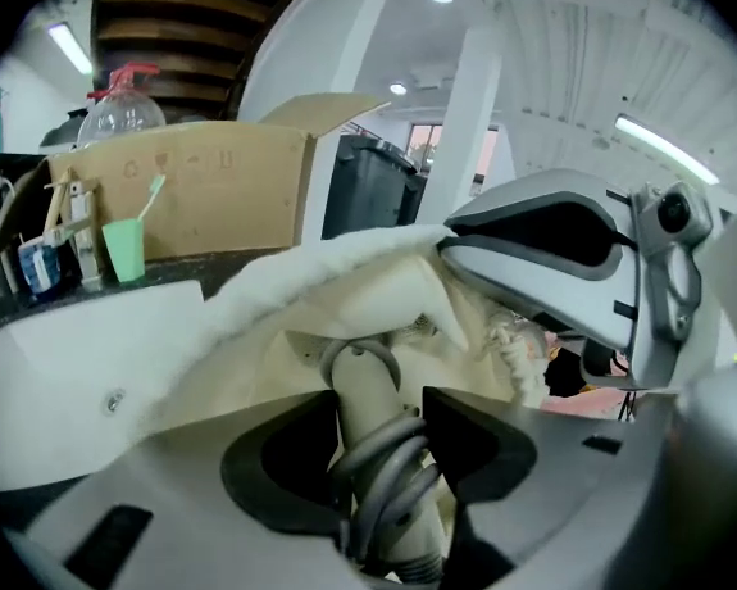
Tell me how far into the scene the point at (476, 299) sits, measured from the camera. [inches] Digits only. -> 3.8
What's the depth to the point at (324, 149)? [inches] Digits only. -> 24.0
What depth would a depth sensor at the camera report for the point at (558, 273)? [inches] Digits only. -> 2.4
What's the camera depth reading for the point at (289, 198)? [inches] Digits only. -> 16.5
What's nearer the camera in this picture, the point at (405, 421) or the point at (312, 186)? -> point at (405, 421)
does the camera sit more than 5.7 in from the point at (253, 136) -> yes
